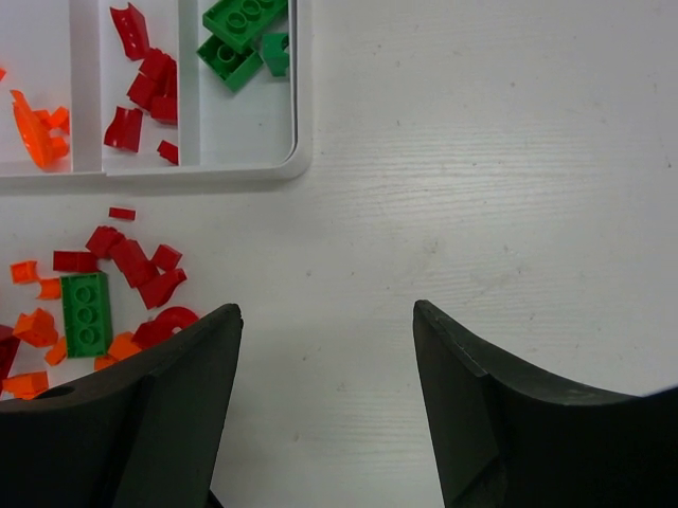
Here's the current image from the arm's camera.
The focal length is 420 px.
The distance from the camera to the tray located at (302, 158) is 28.7cm.
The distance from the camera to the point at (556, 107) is 30.1cm.
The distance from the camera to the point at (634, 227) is 29.7cm.
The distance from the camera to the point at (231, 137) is 31.3cm.
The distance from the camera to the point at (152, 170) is 27.9cm.
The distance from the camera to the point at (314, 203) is 31.4cm.
